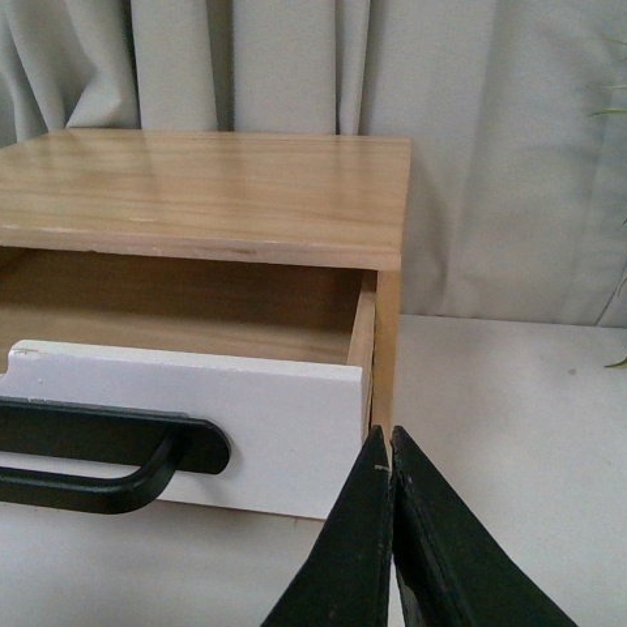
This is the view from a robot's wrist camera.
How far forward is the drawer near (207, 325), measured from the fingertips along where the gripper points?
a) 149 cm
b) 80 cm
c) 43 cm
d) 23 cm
d
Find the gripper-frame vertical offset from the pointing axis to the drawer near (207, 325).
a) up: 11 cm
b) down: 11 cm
b
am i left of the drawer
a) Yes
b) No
b
